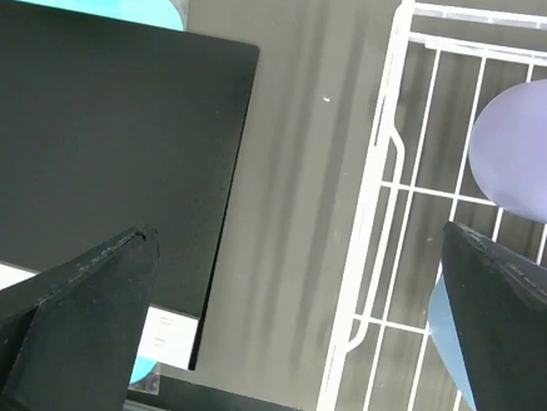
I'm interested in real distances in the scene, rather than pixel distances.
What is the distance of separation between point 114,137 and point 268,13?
0.14 metres

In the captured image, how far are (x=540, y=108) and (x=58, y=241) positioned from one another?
1.103 ft

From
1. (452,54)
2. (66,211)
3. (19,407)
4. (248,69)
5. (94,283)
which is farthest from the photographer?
(66,211)

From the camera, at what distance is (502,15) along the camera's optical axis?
0.21 metres

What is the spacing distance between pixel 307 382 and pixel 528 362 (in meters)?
0.29

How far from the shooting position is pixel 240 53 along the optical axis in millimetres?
341

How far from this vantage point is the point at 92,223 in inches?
14.69

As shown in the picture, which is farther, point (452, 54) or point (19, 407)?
point (452, 54)

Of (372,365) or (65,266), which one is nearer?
(65,266)

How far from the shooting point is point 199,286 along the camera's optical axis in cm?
36.1

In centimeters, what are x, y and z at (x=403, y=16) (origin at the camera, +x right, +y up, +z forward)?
(5.4, 7.8, 19.5)

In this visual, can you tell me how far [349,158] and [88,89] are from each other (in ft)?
0.66

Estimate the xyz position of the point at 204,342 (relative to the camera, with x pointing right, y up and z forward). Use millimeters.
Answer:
(-51, -102, 376)

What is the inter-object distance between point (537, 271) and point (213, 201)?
27.3 cm

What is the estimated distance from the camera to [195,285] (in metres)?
0.36

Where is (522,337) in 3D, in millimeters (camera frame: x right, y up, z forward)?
(49, -26, 94)

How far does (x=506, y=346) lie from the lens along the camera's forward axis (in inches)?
4.02

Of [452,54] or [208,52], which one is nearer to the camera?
[452,54]

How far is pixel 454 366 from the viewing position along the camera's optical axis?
25.7cm

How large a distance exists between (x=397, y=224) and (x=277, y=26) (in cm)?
16.1

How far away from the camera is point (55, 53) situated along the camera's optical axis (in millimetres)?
368

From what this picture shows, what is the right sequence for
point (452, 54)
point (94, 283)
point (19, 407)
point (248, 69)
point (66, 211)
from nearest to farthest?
point (19, 407), point (94, 283), point (452, 54), point (248, 69), point (66, 211)

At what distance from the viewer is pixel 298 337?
0.36 meters
